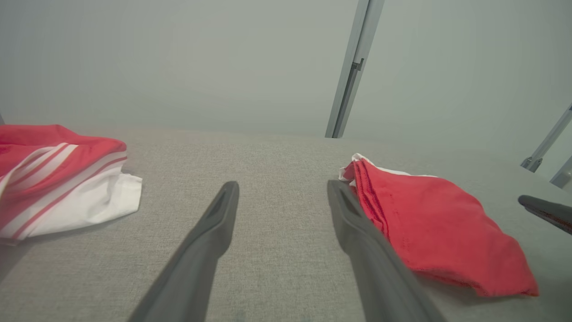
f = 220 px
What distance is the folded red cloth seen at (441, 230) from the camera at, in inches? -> 7.5in.
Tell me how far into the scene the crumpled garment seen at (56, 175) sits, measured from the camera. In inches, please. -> 7.4in.
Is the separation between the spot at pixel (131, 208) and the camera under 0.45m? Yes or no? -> Yes.
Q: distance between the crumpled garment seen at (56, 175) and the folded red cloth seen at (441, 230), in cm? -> 34.6cm.
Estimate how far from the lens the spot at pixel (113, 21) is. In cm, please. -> 52.1cm.
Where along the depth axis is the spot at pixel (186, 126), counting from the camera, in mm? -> 679mm.
